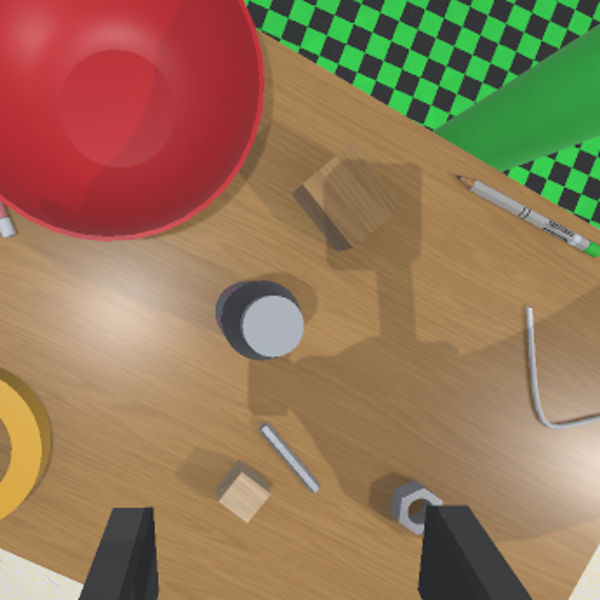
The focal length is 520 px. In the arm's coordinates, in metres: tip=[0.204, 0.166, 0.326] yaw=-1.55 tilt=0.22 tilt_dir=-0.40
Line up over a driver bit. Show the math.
Driver bit: pixel (289, 458)
Going straight down, the gripper lands at: (221, 362)
Offset right in the image ≈ 0.050 m
Offset up in the image ≈ -0.073 m
Image right, in the arm's axes = (cos(yaw), sin(yaw)) = (cos(-1.55), sin(-1.55)) = (0.021, -1.000)
Image up, in the arm's axes = (-sin(yaw), cos(yaw)) = (1.000, 0.021)
Move = offset right · image right + offset up · image up = 0.050 · (0.021, -1.000) + (-0.073) · (1.000, 0.021) = (-0.072, -0.052) m
New position = tip + move = (0.204, 0.166) + (-0.072, -0.052) = (0.132, 0.114) m
Length of the move = √((-0.072)² + (-0.052)²) = 0.089 m
Lined up already (within 0.02 m)? 0.089 ≥ 0.02, so no
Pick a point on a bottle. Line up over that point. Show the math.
Bottle: pixel (261, 320)
Going straight down, the gripper lands at: (221, 362)
Offset right in the image ≈ 0.014 m
Offset up in the image ≈ 0.040 m
Image right, in the arm's axes = (cos(yaw), sin(yaw)) = (cos(-1.55), sin(-1.55)) = (0.021, -1.000)
Image up, in the arm's axes = (-sin(yaw), cos(yaw)) = (1.000, 0.021)
Move = offset right · image right + offset up · image up = 0.014 · (0.021, -1.000) + 0.040 · (1.000, 0.021) = (0.040, -0.013) m
New position = tip + move = (0.204, 0.166) + (0.040, -0.013) = (0.244, 0.153) m
Length of the move = √(0.040² + (-0.013)²) = 0.042 m
Lined up already (within 0.02 m)? 0.042 ≥ 0.02, so no
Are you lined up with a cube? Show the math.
Cube: pixel (242, 491)
Going straight down, the gripper lands at: (221, 362)
Offset right in the image ≈ 0.012 m
Offset up in the image ≈ -0.089 m
Image right, in the arm's axes = (cos(yaw), sin(yaw)) = (cos(-1.55), sin(-1.55)) = (0.021, -1.000)
Image up, in the arm's axes = (-sin(yaw), cos(yaw)) = (1.000, 0.021)
Move = offset right · image right + offset up · image up = 0.012 · (0.021, -1.000) + (-0.089) · (1.000, 0.021) = (-0.089, -0.014) m
New position = tip + move = (0.204, 0.166) + (-0.089, -0.014) = (0.115, 0.152) m
Length of the move = √((-0.089)² + (-0.014)²) = 0.090 m
Lined up (within 0.02 m)? 0.090 ≥ 0.02, so no
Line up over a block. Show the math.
Block: pixel (346, 199)
Going straight down, the gripper lands at: (221, 362)
Offset right in the image ≈ 0.084 m
Offset up in the image ≈ 0.112 m
Image right, in the arm's axes = (cos(yaw), sin(yaw)) = (cos(-1.55), sin(-1.55)) = (0.021, -1.000)
Image up, in the arm's axes = (-sin(yaw), cos(yaw)) = (1.000, 0.021)
Move = offset right · image right + offset up · image up = 0.084 · (0.021, -1.000) + 0.112 · (1.000, 0.021) = (0.114, -0.082) m
New position = tip + move = (0.204, 0.166) + (0.114, -0.082) = (0.318, 0.084) m
Length of the move = √(0.114² + (-0.082)²) = 0.140 m
Lined up already (within 0.02 m)? 0.140 ≥ 0.02, so no
